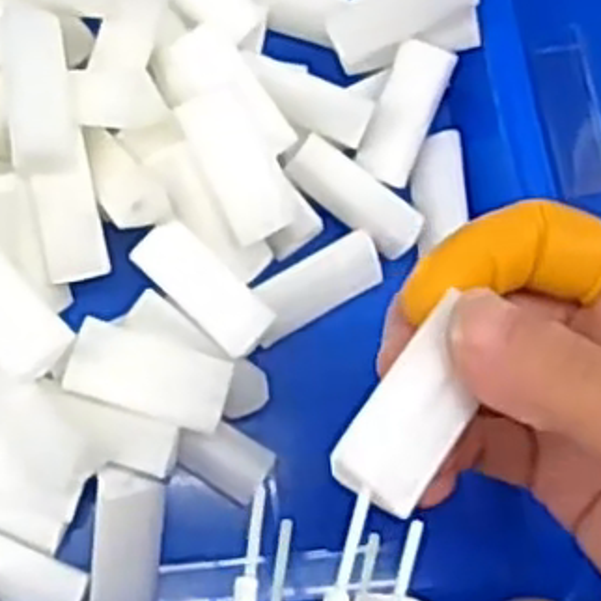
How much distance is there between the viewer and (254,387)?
13.36 inches

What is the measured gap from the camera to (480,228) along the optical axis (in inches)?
10.11

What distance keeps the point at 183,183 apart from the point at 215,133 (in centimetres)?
1.8

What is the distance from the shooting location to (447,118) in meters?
0.383

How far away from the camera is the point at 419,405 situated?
0.240 m

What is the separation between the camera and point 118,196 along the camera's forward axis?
0.326 metres

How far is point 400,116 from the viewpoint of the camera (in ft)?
1.187

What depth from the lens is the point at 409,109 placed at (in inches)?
14.23

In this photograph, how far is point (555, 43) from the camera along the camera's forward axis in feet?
1.284

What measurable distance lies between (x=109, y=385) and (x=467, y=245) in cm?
11.6

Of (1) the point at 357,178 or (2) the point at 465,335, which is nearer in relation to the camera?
(2) the point at 465,335

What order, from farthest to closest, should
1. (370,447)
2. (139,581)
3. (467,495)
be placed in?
(467,495)
(139,581)
(370,447)

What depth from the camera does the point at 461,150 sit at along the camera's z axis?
0.366 meters

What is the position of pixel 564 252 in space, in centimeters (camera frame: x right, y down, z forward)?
(6.0, -1.1, 26.4)

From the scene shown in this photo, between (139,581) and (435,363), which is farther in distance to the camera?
(139,581)

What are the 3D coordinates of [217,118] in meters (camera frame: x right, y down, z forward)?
(-0.024, -0.053, 0.325)

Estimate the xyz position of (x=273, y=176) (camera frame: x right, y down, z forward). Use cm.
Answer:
(-0.8, -3.6, 33.1)

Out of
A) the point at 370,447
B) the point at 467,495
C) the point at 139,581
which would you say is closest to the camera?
the point at 370,447

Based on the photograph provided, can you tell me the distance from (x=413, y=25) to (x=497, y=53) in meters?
0.028

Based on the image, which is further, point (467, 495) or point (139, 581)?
point (467, 495)

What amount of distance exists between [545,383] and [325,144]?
0.145m

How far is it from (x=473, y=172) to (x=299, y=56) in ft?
0.232

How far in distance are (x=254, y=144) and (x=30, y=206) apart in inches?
2.68
